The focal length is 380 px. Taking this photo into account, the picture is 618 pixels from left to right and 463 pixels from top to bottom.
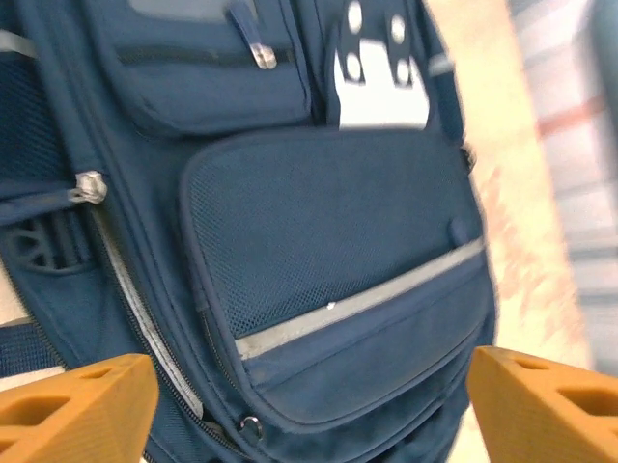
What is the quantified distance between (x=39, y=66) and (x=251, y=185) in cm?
10.6

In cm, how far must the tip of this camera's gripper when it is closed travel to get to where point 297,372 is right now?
9.3

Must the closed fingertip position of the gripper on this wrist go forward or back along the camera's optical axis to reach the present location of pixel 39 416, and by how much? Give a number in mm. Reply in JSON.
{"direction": "back", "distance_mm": 20}

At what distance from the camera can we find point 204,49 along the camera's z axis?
200 millimetres

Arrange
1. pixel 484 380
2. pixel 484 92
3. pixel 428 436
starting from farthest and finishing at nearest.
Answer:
pixel 484 92, pixel 428 436, pixel 484 380

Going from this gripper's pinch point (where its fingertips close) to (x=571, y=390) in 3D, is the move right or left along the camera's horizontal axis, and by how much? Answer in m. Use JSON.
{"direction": "right", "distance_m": 0.050}

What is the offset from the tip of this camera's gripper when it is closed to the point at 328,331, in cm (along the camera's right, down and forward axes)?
(1.2, 1.9, 10.3)

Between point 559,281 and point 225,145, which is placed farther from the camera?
point 559,281

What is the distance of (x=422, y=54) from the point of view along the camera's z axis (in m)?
0.343

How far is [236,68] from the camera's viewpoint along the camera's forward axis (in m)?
0.210

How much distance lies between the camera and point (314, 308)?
198 millimetres

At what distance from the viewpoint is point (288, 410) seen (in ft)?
0.562

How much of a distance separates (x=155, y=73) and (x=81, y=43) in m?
0.032

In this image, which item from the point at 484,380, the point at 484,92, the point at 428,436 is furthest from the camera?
the point at 484,92

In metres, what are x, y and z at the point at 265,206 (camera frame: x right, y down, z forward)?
(-0.021, -0.012, 0.202)

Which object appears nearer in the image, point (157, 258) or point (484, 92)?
point (157, 258)

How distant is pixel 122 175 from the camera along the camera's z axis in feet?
0.539

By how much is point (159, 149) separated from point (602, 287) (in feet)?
2.290

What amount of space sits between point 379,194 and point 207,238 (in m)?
0.130

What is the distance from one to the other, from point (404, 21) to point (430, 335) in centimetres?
25.5

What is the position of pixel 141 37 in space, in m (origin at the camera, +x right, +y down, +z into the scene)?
(-0.078, -0.092, 0.178)

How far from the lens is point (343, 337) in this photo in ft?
0.660

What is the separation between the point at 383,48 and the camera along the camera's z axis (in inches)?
11.55

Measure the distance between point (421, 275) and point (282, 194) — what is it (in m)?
0.111

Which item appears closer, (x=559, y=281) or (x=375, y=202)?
(x=375, y=202)

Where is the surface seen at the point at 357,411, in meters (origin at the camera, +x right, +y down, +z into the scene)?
(0.027, 0.094, 0.192)

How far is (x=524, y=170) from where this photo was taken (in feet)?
1.789
